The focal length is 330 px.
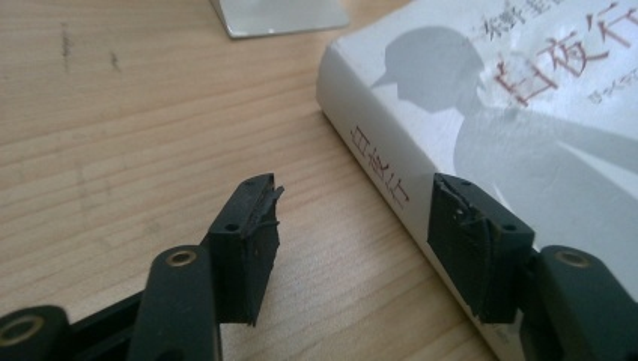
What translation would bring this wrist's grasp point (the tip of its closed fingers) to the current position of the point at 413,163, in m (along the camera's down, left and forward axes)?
(-0.014, -0.024, 0.002)

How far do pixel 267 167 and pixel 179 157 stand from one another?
37mm

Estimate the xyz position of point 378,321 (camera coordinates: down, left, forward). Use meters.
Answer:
(0.050, -0.021, 0.115)

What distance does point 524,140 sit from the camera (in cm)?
9.6

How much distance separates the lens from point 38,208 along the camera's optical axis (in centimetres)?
11.9

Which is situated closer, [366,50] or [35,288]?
[35,288]

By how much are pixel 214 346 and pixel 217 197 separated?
0.09 meters

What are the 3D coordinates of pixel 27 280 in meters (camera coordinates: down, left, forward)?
(0.033, 0.095, 0.106)

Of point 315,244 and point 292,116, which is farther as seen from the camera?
point 292,116

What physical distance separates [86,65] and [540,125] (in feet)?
0.67

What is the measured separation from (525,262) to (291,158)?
102mm

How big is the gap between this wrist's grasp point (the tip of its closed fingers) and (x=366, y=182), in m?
0.04

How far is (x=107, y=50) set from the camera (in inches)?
6.72

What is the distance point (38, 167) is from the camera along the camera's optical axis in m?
0.13

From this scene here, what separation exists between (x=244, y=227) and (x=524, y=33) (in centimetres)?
13.1

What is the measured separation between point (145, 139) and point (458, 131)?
129 millimetres

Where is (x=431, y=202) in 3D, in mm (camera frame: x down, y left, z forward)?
(6, -32, 94)

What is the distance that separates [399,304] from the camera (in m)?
0.12

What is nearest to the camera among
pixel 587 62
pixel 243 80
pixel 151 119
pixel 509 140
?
pixel 509 140

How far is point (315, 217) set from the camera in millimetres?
134

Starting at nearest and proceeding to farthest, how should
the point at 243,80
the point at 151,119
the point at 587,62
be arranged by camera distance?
1. the point at 587,62
2. the point at 151,119
3. the point at 243,80

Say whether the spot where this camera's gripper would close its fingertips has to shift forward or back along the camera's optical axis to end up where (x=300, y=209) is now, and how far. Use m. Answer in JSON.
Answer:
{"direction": "forward", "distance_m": 0.021}

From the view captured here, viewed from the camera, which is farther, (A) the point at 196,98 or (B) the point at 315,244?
(A) the point at 196,98

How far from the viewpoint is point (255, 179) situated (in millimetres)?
93

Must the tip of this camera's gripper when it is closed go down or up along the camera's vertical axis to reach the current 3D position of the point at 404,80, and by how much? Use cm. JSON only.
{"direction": "up", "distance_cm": 4.6}

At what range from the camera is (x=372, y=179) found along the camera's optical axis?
141 mm

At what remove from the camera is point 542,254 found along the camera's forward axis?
6.5cm
